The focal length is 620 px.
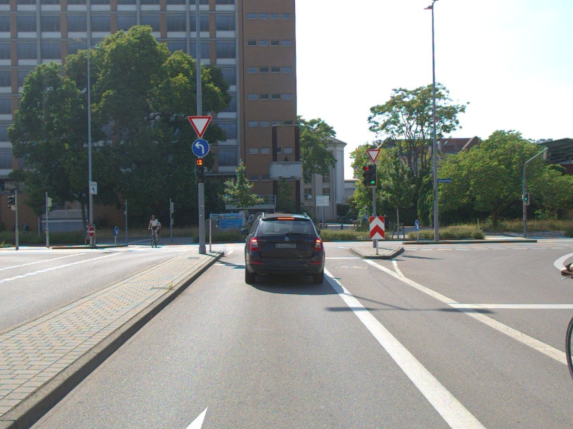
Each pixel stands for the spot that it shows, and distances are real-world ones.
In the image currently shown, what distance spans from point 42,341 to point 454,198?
49914 millimetres

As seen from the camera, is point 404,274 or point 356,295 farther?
point 404,274

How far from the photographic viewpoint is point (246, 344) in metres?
7.19

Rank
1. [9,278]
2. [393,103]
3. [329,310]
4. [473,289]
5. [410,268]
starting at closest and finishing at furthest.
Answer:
[329,310] < [473,289] < [9,278] < [410,268] < [393,103]

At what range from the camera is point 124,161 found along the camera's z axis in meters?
58.0

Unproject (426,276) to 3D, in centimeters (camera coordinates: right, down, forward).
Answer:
(337, 144, 1501)

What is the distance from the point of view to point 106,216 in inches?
2896

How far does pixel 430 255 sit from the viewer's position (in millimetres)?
21830

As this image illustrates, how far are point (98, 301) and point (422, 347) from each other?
5153mm

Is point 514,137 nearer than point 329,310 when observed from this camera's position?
No

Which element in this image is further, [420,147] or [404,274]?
[420,147]

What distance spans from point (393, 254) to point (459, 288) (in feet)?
29.5

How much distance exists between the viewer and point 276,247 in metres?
12.8

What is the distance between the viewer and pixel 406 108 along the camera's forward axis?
7672cm

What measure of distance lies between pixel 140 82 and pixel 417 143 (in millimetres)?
35711

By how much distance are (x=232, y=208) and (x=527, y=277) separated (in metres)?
46.3

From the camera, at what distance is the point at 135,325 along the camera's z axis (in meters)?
7.79

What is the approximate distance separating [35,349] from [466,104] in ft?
246

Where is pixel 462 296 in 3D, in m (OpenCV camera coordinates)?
(3.29, 1.45, 11.61)

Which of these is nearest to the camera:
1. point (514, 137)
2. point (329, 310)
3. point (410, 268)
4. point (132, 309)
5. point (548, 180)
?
point (132, 309)

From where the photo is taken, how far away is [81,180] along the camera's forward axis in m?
55.5

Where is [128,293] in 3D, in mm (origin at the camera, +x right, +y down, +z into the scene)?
(-2675, 1285, 10529)

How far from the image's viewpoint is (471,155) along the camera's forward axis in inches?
2049
